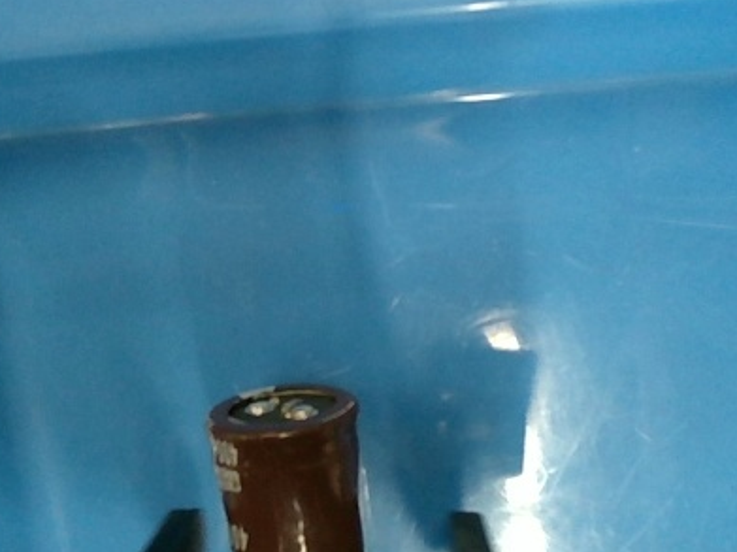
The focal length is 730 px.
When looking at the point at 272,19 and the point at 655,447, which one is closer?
the point at 272,19

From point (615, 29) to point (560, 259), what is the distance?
0.048m

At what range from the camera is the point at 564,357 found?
0.157m

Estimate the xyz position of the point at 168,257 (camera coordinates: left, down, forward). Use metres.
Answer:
(0.042, -0.004, 0.154)

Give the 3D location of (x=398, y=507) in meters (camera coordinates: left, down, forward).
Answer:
(-0.007, 0.052, 0.162)

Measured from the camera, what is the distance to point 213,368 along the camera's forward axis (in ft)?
0.514

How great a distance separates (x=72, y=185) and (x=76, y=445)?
2.22 inches

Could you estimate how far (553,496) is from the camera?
16.2 cm

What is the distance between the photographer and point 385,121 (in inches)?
5.91

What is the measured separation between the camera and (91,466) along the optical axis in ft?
0.523

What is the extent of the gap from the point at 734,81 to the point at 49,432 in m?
0.163

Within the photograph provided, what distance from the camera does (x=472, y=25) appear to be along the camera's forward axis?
0.402 feet

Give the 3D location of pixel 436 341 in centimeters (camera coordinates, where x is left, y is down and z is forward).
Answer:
(-1.5, 1.4, 15.7)

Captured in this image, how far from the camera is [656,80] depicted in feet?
0.488

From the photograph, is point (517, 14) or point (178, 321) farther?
point (178, 321)

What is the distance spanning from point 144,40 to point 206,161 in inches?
1.37

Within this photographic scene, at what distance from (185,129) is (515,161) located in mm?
68

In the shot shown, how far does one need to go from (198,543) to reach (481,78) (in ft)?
0.374

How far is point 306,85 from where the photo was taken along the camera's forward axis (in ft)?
0.462

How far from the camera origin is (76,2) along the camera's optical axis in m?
0.118

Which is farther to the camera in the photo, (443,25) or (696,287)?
(696,287)
